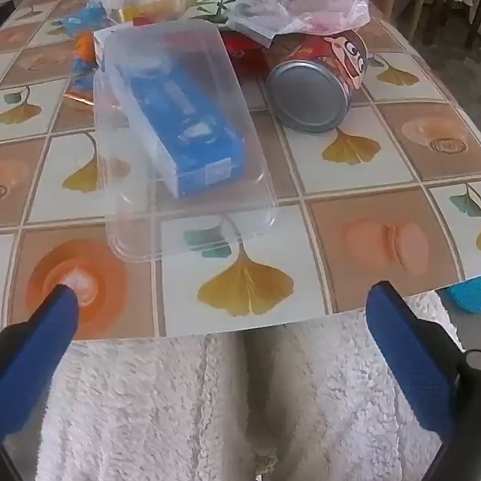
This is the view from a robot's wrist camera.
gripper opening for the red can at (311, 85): 5.4 cm
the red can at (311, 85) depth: 25.0 cm
